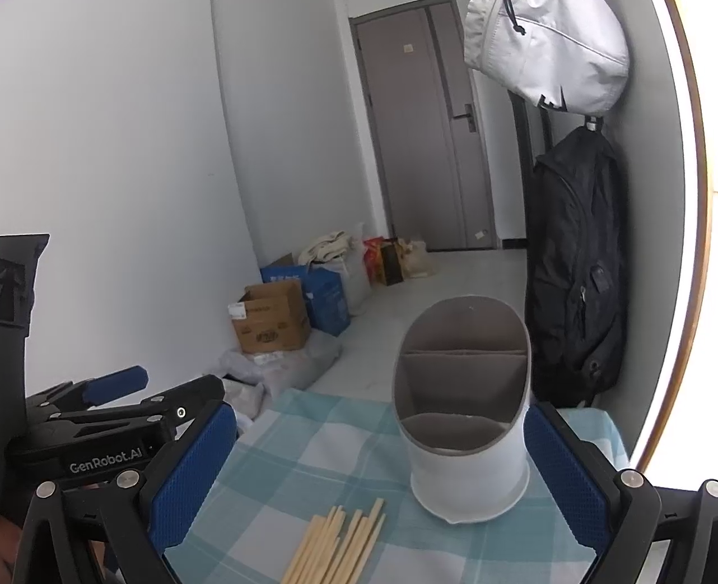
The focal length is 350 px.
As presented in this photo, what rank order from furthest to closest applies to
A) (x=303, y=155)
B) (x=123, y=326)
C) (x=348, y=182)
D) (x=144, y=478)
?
(x=348, y=182) > (x=303, y=155) > (x=123, y=326) > (x=144, y=478)

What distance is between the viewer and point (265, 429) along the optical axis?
43.0cm

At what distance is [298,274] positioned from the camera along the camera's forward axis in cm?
144.0

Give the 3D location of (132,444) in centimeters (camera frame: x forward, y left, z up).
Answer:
(10.8, 9.4, -6.0)

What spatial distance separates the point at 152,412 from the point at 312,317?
1.337 metres

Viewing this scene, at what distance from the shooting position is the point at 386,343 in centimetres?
144.2

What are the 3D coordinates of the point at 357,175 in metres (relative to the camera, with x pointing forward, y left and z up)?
(2.433, 0.021, 0.851)

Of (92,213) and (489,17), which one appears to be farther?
(92,213)

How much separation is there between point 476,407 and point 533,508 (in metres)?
0.116

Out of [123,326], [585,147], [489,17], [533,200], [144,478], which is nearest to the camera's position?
[144,478]

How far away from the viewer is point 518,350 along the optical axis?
249 millimetres

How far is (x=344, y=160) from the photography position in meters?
2.257

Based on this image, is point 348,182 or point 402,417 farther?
point 348,182

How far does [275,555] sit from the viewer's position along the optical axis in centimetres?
24.5

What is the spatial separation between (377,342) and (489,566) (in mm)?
1272

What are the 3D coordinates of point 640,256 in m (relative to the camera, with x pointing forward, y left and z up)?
(0.349, -0.376, 0.052)

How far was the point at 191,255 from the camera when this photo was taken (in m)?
1.172

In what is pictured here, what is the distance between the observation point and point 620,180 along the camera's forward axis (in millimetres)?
367

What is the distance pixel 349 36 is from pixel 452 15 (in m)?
0.814

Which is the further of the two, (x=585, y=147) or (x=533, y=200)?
(x=533, y=200)

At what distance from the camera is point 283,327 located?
4.101ft

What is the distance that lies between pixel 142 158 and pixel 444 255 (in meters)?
2.043

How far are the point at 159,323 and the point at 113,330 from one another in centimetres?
18.2
